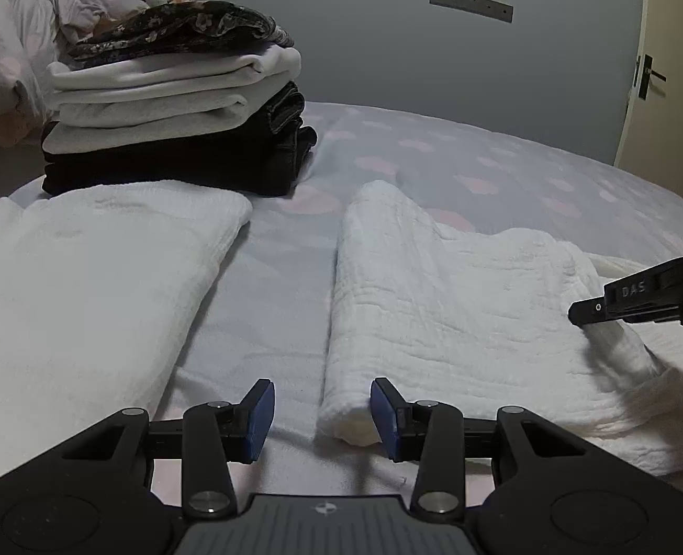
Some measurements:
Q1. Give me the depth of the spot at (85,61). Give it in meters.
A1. 0.314 meters.

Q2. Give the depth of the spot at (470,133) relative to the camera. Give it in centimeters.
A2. 95.5 centimeters.

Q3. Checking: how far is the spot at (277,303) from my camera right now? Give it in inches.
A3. 10.8 inches.

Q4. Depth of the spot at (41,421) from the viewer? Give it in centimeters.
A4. 12.7 centimeters.

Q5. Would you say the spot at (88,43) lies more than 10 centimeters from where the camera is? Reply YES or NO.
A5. YES.

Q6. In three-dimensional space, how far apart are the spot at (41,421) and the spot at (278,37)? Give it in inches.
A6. 16.5 inches.

